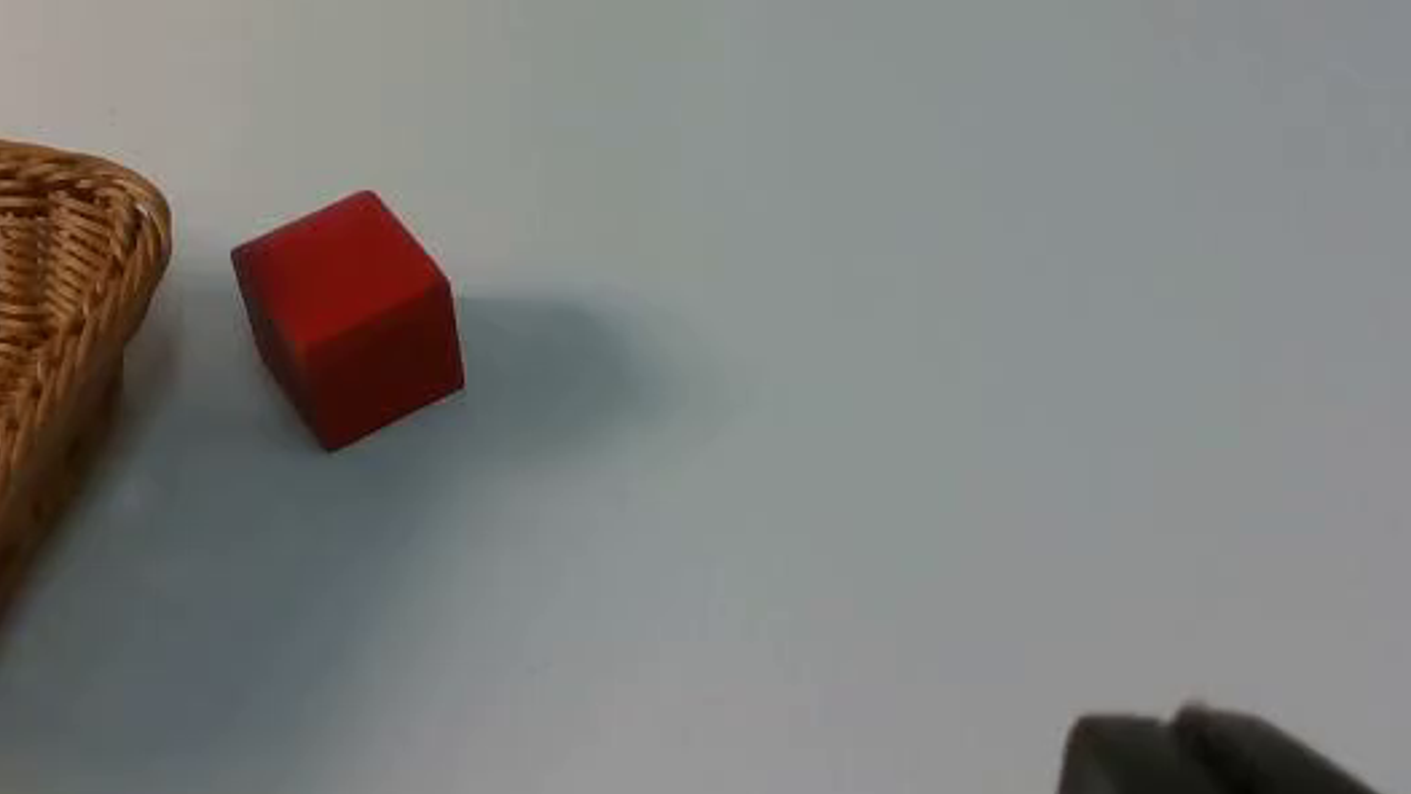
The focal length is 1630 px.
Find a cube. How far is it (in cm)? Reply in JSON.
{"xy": [347, 312], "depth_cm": 47.2}
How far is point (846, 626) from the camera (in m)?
0.45
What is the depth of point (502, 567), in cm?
47.1
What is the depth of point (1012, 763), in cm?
42.0
